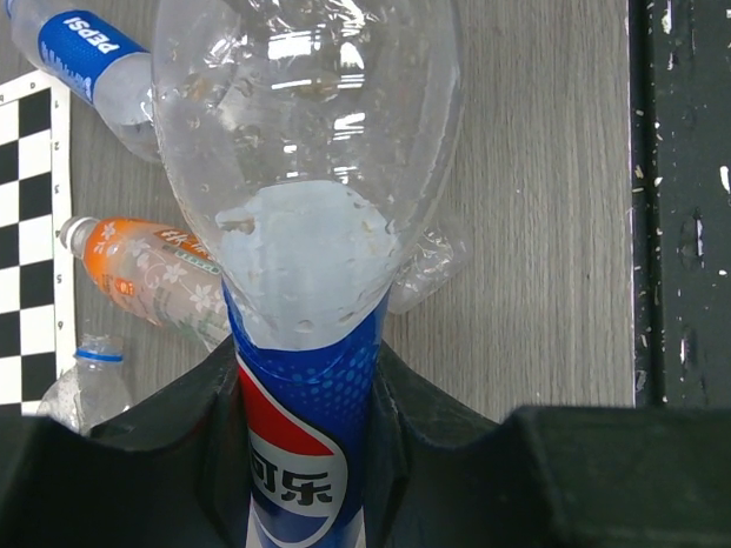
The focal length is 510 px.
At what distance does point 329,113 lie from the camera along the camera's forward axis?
79mm

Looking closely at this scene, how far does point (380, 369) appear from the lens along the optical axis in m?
0.105

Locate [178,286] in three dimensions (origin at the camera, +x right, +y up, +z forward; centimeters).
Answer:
(-10.7, -0.7, 28.3)

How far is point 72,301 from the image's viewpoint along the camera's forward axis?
1.222ft

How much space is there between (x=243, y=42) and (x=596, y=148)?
0.264 meters

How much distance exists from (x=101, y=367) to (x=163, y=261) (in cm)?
9.2

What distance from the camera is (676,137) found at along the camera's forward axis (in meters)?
0.287

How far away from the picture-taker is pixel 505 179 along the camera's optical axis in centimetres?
30.6

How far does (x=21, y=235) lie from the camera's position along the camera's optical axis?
1.287 ft

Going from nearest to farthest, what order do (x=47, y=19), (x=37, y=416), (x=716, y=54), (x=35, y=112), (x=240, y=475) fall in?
(x=37, y=416) → (x=240, y=475) → (x=716, y=54) → (x=47, y=19) → (x=35, y=112)

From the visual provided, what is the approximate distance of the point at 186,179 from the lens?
85 millimetres

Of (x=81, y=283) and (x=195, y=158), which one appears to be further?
(x=81, y=283)

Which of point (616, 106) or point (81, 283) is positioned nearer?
point (616, 106)

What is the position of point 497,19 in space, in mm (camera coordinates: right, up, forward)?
(80, 155, 318)

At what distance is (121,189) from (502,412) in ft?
1.015

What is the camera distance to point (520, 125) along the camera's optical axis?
308mm

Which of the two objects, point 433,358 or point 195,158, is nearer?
point 195,158

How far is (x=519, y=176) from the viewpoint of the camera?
30.5 centimetres

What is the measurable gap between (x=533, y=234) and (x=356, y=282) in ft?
0.777

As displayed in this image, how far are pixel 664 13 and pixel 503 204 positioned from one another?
0.133 metres

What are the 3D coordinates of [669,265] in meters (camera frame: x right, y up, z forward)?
(0.158, 0.005, 0.281)

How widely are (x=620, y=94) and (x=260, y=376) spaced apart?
286mm

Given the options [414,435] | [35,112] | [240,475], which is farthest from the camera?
[35,112]
